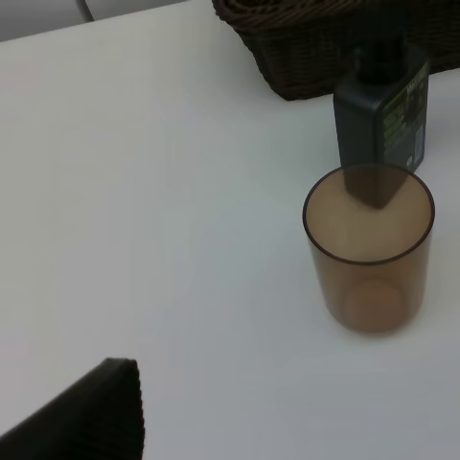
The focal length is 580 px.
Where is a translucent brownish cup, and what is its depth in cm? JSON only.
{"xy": [367, 213], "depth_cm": 36.7}
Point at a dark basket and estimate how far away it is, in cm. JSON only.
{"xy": [292, 37], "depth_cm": 46.0}
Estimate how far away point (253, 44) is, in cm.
46.8
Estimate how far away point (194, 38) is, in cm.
59.8
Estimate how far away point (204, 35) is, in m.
0.60
